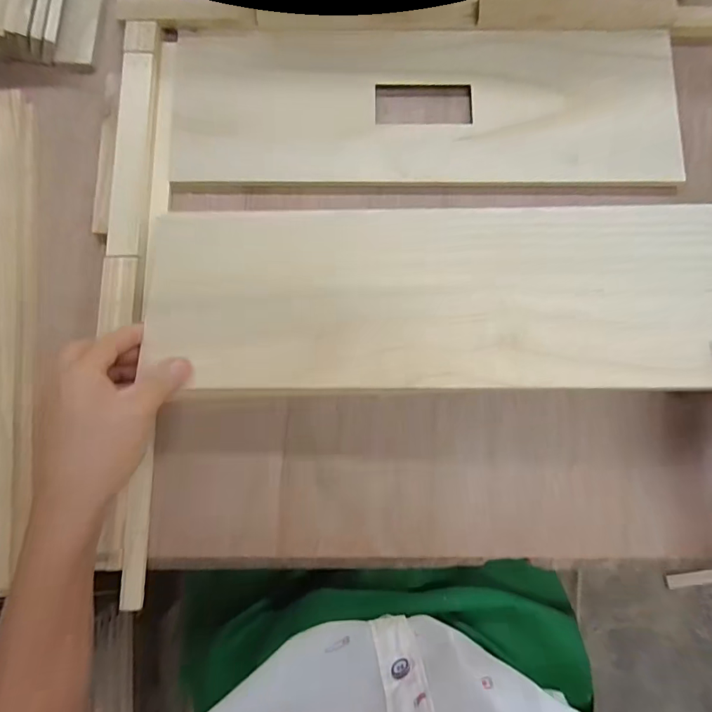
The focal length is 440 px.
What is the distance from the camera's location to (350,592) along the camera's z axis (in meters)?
0.379

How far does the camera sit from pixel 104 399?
10.82 inches

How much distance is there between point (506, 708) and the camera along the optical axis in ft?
0.726

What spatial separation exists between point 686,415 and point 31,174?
59.9cm

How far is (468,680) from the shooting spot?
23.1 cm

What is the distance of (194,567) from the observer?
35.8 cm

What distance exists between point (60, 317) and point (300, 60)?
31.3 centimetres

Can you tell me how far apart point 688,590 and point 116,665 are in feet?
3.767

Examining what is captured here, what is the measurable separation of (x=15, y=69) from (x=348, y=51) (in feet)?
1.018

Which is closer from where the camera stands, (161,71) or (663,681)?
(161,71)

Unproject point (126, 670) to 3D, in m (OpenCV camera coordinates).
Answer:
(-0.292, 0.400, 0.558)

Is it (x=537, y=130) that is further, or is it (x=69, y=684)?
(x=537, y=130)

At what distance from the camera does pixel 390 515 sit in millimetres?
349

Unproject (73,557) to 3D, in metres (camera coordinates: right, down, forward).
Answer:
(-0.155, 0.111, 0.241)

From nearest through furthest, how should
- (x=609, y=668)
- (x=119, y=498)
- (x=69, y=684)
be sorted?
(x=69, y=684) → (x=119, y=498) → (x=609, y=668)

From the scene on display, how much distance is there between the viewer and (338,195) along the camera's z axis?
1.302 feet

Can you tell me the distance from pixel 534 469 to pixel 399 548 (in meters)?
0.128

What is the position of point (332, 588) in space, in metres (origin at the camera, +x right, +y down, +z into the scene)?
(-0.020, 0.200, 0.379)

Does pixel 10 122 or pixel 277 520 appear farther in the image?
pixel 10 122

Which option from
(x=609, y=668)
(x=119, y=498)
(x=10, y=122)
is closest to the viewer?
(x=119, y=498)

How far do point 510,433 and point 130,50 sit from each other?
47.4 cm

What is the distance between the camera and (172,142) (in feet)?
1.297

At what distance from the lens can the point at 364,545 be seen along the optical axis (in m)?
0.346
